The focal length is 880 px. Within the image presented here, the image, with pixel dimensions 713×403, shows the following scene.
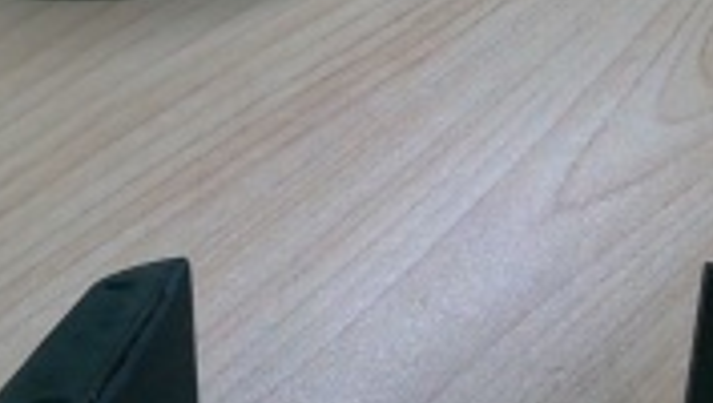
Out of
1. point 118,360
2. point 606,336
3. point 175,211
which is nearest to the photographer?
point 118,360

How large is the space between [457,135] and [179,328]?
3.56 inches

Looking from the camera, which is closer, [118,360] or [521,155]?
[118,360]

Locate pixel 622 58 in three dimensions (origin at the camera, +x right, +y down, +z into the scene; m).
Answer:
(0.055, -0.029, 0.183)

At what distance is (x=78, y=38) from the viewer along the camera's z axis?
0.649 feet

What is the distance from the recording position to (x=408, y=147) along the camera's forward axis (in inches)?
6.73

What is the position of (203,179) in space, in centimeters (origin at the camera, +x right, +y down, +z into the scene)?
(-2.9, -0.4, 16.9)

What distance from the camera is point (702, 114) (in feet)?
0.56

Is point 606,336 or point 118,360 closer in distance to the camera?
point 118,360

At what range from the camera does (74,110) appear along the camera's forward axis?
0.18m

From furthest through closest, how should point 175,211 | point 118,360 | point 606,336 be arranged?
point 175,211 → point 606,336 → point 118,360

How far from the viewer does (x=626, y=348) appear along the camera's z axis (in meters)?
0.14

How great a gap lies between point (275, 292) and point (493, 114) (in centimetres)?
5.8

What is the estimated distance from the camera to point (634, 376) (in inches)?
5.37

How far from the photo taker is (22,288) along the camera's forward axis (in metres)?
0.15

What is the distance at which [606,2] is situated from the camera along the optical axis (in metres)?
0.20

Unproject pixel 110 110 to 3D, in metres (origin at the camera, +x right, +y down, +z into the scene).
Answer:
(-0.051, -0.018, 0.182)

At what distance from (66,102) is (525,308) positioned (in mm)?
104

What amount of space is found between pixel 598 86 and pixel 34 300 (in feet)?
0.38

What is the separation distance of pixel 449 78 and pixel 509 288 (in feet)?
0.17

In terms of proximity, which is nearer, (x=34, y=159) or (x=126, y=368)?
(x=126, y=368)

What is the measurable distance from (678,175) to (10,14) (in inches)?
5.92

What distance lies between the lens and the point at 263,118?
17.8 cm
